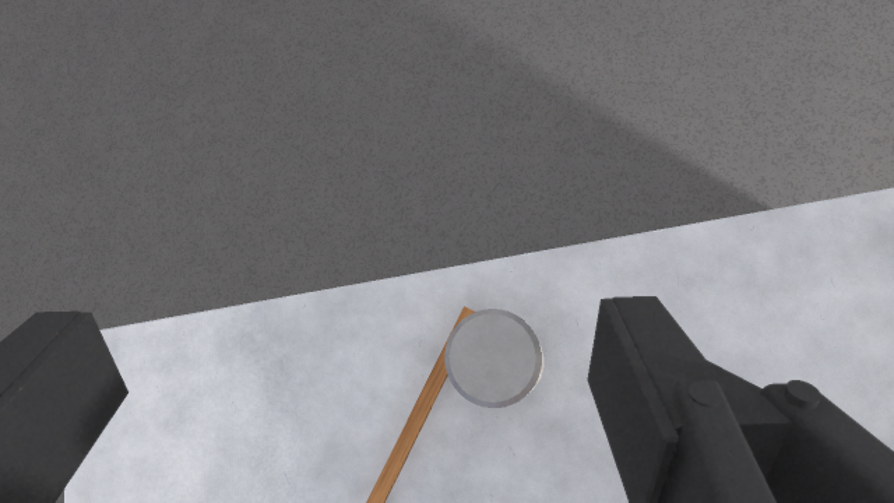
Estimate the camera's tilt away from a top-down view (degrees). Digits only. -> 17
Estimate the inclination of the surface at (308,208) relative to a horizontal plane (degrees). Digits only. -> 0
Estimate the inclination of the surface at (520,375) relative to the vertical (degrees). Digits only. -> 90
